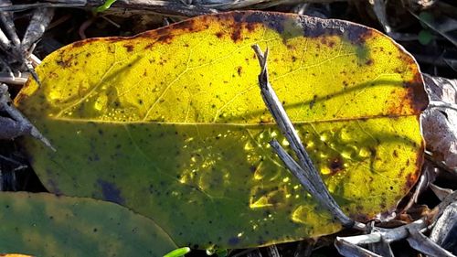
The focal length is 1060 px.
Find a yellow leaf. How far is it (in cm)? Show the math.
Location: (220, 125)
Edges: (34, 122), (418, 125)
Size in pixels = sqrt((418 - 34)**2 + (125 - 122)**2) = 384 px
True size ~ 5.8 cm
Depth = focal length * true size / size in pixels = 1060 * 5.8 / 384 = 16.0 cm
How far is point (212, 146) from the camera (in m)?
0.159
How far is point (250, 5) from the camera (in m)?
0.174
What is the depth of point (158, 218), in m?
0.158
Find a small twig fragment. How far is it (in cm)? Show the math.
Location: (298, 147)
Edges: (252, 47), (345, 226)
Size in pixels = sqrt((345 - 252)**2 + (226 - 47)**2) = 202 px
True size ~ 3.0 cm
Depth = focal length * true size / size in pixels = 1060 * 3.0 / 202 = 15.7 cm
